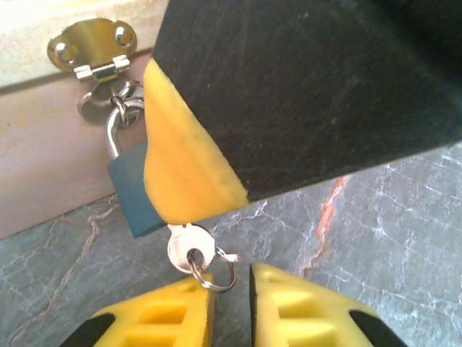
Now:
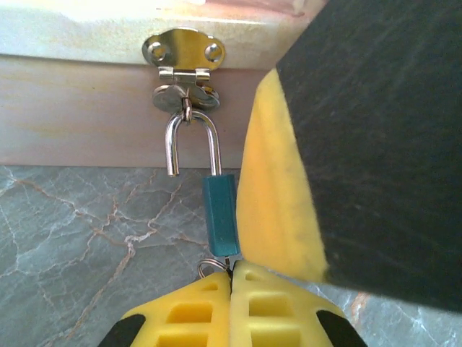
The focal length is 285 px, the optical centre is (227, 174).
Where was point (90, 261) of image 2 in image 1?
[55, 246]
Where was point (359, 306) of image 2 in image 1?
[324, 229]
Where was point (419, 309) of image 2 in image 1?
[378, 219]
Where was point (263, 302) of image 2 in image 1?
moved
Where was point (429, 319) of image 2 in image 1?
[389, 225]
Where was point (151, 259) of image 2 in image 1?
[116, 231]
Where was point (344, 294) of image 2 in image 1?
[308, 222]
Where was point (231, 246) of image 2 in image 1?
moved
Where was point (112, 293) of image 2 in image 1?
[82, 270]
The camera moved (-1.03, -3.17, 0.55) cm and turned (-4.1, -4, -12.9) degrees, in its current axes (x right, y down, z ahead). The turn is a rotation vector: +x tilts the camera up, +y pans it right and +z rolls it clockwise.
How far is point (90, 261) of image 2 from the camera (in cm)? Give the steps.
In image 1: (55, 246)
Lens distortion: small
Corrected for the turn = (55, 246) rotated by (4.1, 4, 12.9) degrees = (74, 187)
Shift in y = 187 - 261 = -74 px
Pixels from centre = 187 - 174 = 13 px
Depth = (focal length × move down - pixels from centre × move ahead) / shift = (285 × (-3.17) - 13 × 0.55) / (-74) = (-903.45 - 7.15) / (-74) = -910.6 / (-74) = 12.3 cm
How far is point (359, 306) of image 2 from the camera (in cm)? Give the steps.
In image 1: (324, 229)
Lens distortion: small
Corrected for the turn = (324, 229) rotated by (4.1, 4, 12.9) degrees = (332, 232)
Shift in y = 232 - 306 = -74 px
Pixels from centre = 232 - 174 = 58 px
Depth = (focal length × move down - pixels from centre × move ahead) / shift = (285 × (-3.17) - 58 × 0.55) / (-74) = (-903.45 - 31.9) / (-74) = -935.35 / (-74) = 12.6 cm
